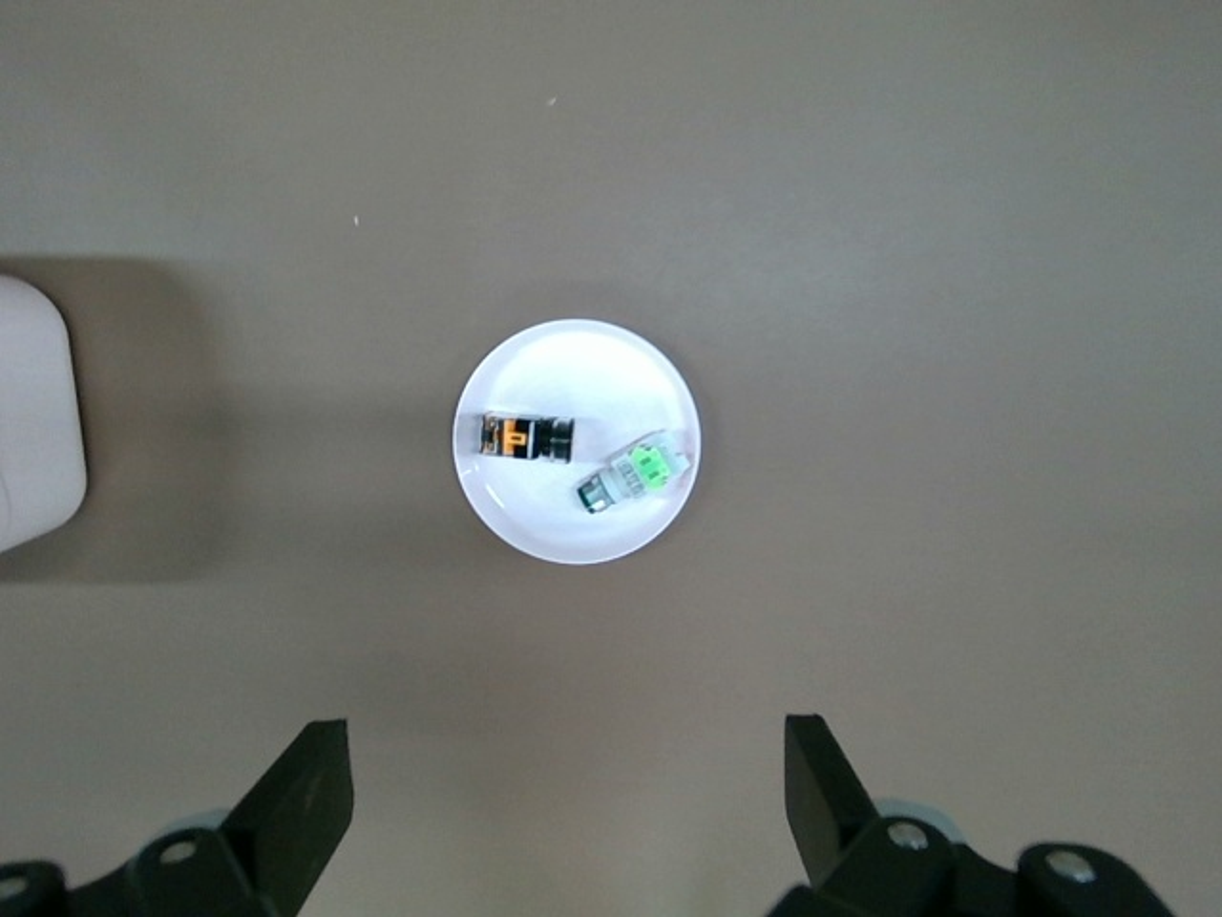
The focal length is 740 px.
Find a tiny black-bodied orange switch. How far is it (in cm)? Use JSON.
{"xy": [526, 436], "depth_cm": 53.4}
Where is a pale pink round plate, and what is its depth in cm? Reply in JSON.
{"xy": [669, 383], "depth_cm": 55.0}
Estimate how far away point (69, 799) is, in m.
0.629
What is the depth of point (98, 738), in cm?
62.0
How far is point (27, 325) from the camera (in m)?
0.514
